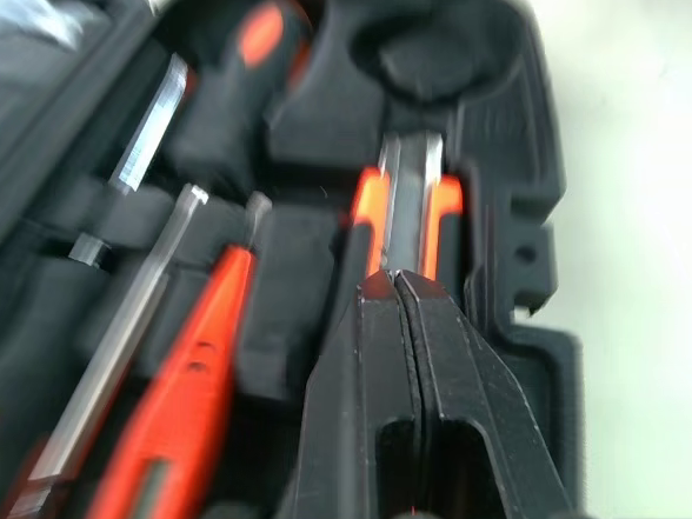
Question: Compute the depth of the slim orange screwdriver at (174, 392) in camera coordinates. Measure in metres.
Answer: It's roughly 0.093 m from the lens.

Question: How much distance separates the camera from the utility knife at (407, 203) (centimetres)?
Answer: I'd say 12.5 cm.

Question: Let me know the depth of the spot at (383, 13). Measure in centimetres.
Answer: The camera is 17.4 cm from the spot at (383, 13).

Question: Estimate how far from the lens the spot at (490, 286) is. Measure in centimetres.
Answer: Around 10.0 cm.

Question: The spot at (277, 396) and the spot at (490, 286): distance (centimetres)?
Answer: Close to 5.1 cm.

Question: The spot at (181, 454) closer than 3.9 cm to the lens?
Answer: Nope

